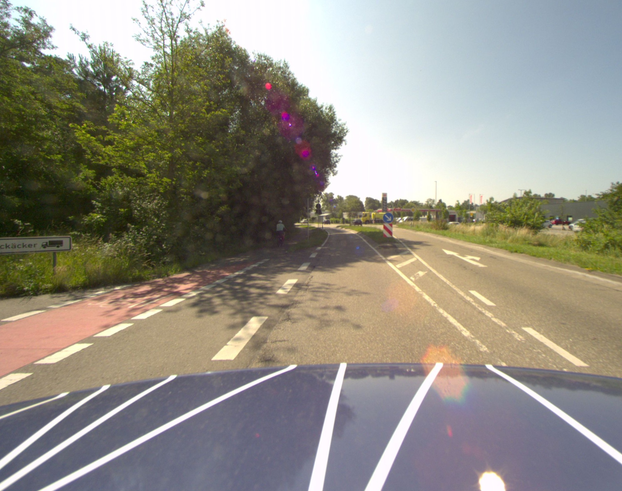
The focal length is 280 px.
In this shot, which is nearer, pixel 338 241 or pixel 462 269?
pixel 462 269

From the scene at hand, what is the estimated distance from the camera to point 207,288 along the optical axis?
7.94 m

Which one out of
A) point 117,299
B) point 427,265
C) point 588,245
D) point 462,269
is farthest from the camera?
point 588,245

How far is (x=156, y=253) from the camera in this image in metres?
11.0

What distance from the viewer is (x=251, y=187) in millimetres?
21539

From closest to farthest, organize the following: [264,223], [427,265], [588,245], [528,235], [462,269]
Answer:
[462,269], [427,265], [588,245], [528,235], [264,223]

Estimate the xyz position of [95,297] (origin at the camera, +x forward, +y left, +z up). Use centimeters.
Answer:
(751, 499, -119)

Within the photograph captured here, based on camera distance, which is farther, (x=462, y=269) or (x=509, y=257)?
(x=509, y=257)

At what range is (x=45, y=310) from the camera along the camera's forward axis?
6603mm

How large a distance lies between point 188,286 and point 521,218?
23.1 meters

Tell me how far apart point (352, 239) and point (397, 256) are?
40.8 feet

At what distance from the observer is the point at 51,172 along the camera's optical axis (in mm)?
15236

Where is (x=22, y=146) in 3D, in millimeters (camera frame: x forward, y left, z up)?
(15904, 14414, 5097)

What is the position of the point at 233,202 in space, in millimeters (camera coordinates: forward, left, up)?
(20109, 5116, 2976)

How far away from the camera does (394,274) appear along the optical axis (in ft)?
28.4

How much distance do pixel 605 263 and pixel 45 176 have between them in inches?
980

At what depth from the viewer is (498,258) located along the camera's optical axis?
1056 centimetres

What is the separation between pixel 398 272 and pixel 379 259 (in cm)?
296

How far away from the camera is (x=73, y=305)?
685 cm

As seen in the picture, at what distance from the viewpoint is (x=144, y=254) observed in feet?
40.4

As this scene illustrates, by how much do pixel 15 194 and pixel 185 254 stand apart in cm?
942

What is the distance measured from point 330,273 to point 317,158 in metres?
11.9

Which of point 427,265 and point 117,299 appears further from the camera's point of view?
point 427,265
